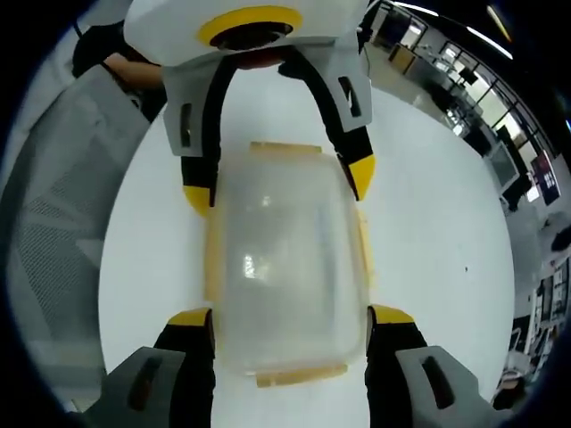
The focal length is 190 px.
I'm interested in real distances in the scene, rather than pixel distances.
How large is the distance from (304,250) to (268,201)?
55 millimetres

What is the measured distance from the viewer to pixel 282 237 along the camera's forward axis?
16.8 cm

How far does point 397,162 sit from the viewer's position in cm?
28.7

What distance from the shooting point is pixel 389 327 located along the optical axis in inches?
2.90

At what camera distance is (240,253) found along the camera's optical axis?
16.0 centimetres

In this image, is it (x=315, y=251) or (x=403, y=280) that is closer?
(x=315, y=251)

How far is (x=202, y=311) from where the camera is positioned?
9.3cm

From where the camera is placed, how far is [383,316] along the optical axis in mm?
85

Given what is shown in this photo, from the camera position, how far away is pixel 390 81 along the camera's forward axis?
2112 mm

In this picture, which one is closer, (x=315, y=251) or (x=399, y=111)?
(x=315, y=251)

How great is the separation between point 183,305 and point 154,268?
0.164 ft

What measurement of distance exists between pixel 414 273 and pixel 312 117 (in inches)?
11.42

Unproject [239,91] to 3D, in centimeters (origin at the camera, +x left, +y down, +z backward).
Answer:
(9.0, -23.6, -28.2)

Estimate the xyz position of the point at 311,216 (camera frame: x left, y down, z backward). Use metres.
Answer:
(-0.022, -0.003, -0.177)

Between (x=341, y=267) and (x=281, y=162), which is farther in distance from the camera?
(x=281, y=162)

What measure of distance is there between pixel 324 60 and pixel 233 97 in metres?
0.268

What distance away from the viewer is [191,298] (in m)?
0.158

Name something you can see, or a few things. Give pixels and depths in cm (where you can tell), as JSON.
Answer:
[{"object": "clear plastic container", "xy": [285, 259]}, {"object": "white table", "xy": [437, 250], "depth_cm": 23.8}, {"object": "grey mesh chair", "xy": [53, 205]}]
